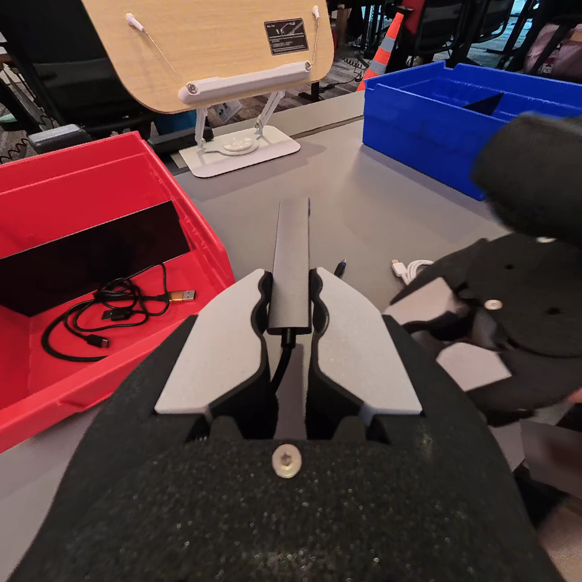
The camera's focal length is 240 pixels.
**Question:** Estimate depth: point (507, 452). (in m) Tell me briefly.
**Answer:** The distance between the lens and point (507, 452) is 0.179 meters.

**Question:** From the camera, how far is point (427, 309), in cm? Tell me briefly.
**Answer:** Point (427, 309) sits 16.4 centimeters from the camera.

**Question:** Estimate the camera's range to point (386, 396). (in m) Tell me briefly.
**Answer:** The z-distance from the camera to point (386, 396) is 0.065 meters.

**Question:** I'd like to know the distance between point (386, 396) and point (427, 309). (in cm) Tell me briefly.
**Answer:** Between point (386, 396) and point (427, 309), the distance is 12.0 centimeters.

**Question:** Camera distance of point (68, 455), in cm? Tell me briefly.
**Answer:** In camera coordinates, point (68, 455) has a depth of 18.9 centimeters.

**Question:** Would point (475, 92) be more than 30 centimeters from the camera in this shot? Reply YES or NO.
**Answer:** YES.

